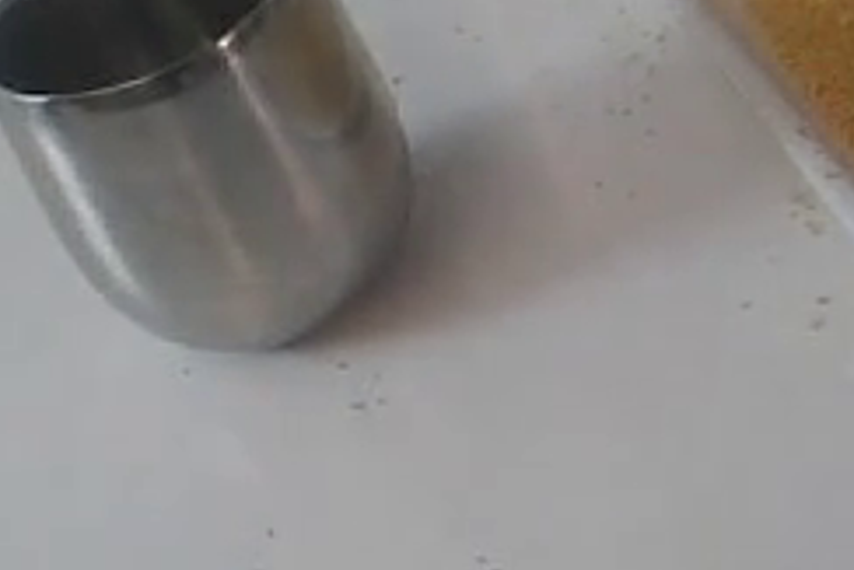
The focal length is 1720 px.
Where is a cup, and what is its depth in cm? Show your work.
Pixel: (183, 85)
Edges: (49, 217), (359, 40)
Size in the image = sqrt((359 - 49)**2 + (217 - 40)**2) = 357 px
Physical size ~ 7.1 cm
Distance from the camera = focal length * physical size / size in the image = 1720 * 7.1 / 357 = 34.2 cm
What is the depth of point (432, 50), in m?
0.439
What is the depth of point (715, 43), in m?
0.400
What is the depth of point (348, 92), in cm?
34.6
